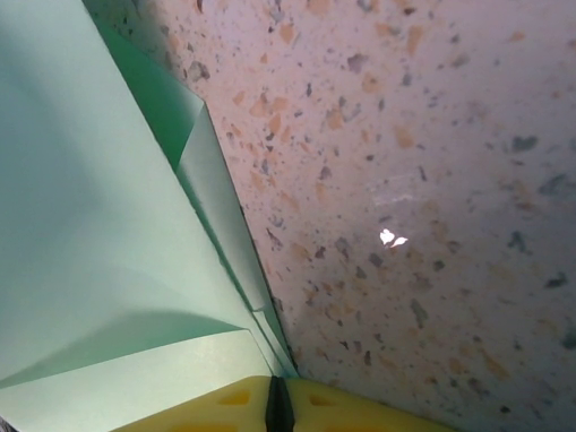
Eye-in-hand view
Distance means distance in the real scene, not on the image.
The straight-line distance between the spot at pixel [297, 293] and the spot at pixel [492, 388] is 0.035 m.
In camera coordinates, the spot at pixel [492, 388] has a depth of 0.061 m.
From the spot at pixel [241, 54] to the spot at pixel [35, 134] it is 0.079 m.
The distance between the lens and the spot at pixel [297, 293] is 0.082 m.
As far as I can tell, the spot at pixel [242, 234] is 0.086 m from the camera.
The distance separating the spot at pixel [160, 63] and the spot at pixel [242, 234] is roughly 0.038 m.
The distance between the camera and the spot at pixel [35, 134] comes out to 0.121 m.
